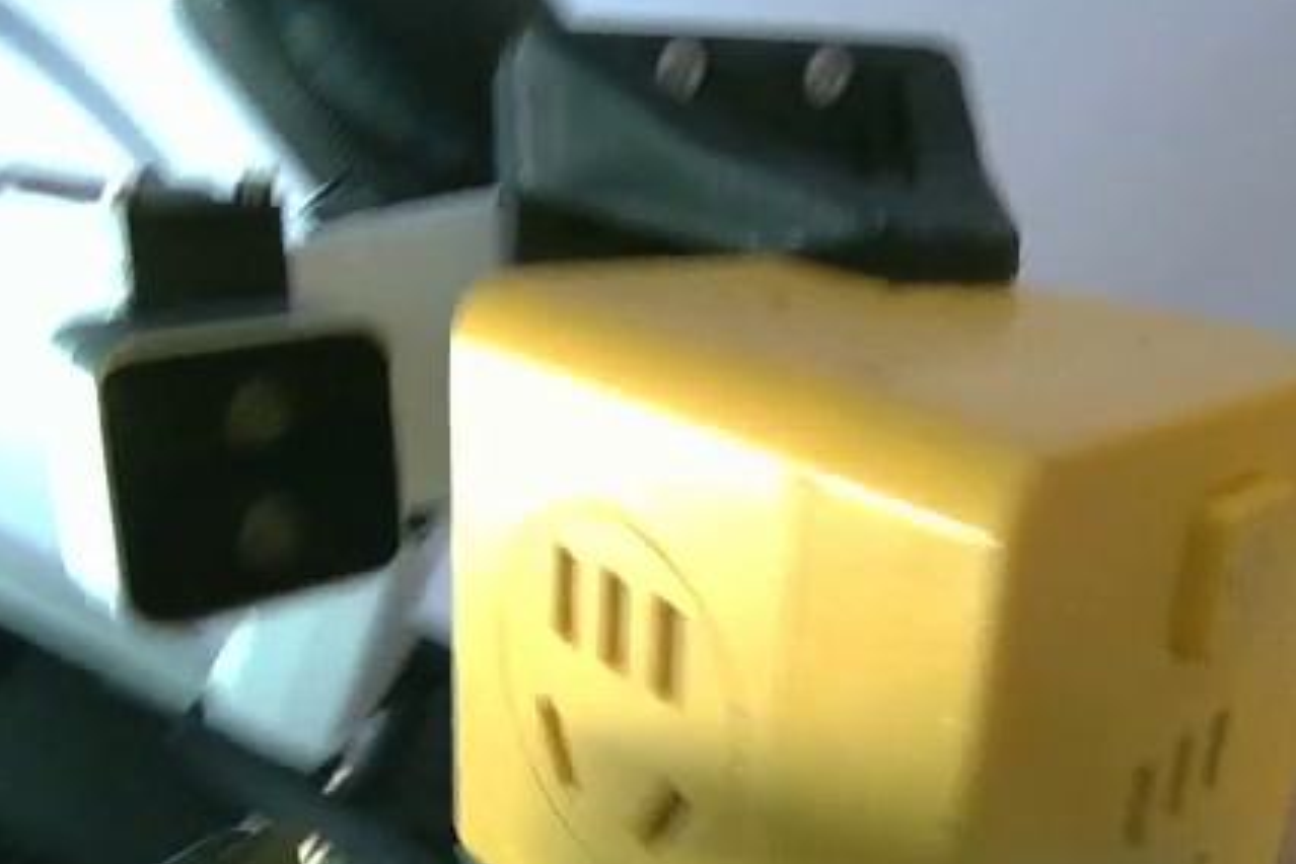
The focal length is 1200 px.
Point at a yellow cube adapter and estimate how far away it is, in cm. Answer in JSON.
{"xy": [892, 613], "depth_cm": 7.2}
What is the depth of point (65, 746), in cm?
76.2
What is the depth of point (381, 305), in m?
0.178
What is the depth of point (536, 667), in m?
0.100
